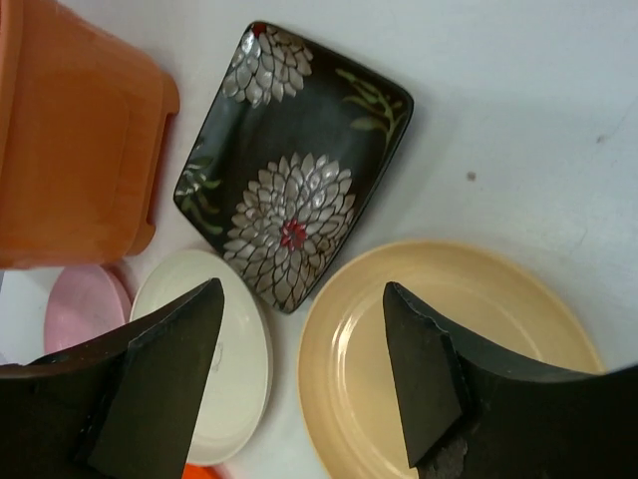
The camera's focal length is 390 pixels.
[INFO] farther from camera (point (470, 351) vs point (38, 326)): point (38, 326)
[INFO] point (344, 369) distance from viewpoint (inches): 11.9
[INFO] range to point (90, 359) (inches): 2.8
